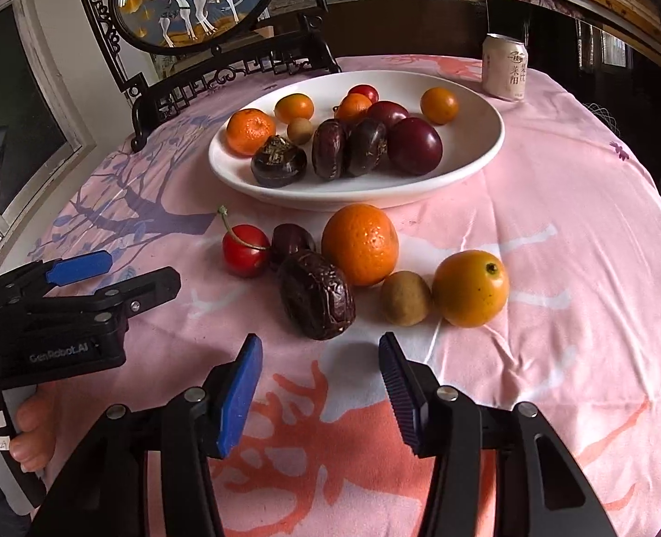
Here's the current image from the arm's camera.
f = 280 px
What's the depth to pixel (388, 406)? 11.0cm
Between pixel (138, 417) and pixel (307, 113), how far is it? 27.4cm
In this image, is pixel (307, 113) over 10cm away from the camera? yes
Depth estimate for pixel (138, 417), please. 6.3cm
